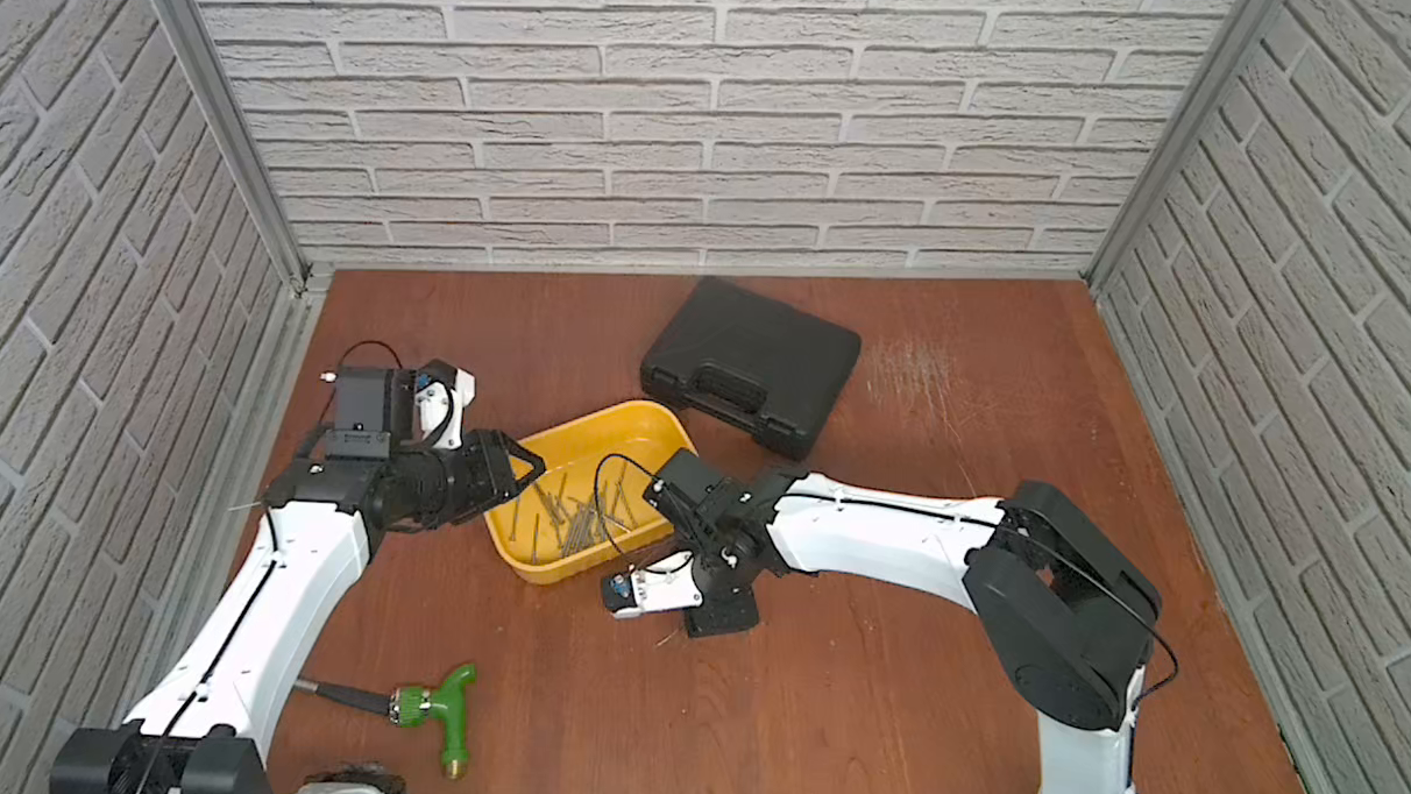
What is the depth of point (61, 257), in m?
0.771
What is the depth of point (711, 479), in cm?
75.0
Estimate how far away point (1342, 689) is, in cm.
82.6
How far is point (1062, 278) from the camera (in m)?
1.247
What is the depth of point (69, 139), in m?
0.784
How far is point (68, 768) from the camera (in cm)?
40.4
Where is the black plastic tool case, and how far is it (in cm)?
(777, 369), 104.5 cm
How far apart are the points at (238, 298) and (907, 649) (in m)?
0.933
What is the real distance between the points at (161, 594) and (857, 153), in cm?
99.9
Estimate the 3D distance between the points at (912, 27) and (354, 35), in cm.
64.9
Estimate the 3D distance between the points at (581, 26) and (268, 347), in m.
0.630
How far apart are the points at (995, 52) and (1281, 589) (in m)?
0.677
